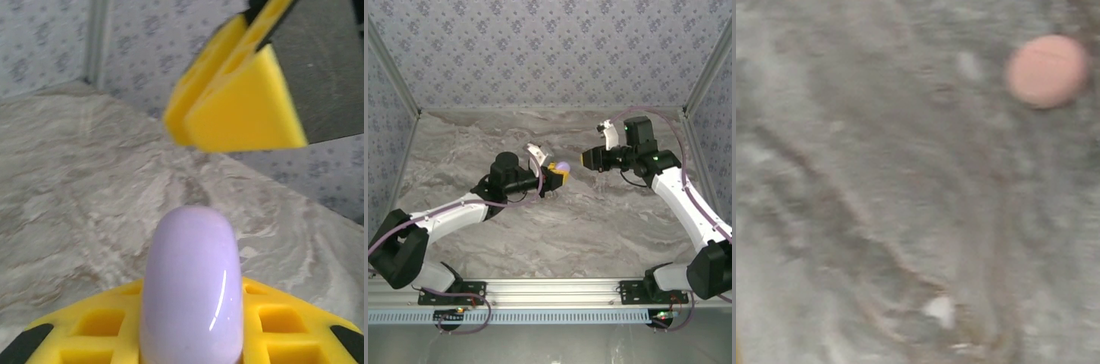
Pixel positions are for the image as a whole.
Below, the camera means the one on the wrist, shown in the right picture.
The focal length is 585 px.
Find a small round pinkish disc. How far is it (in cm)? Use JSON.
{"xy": [1048, 70], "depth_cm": 36.5}
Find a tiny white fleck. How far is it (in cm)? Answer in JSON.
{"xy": [939, 311], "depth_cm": 36.1}
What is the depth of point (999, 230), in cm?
36.2
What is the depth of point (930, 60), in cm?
44.5
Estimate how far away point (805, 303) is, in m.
0.415
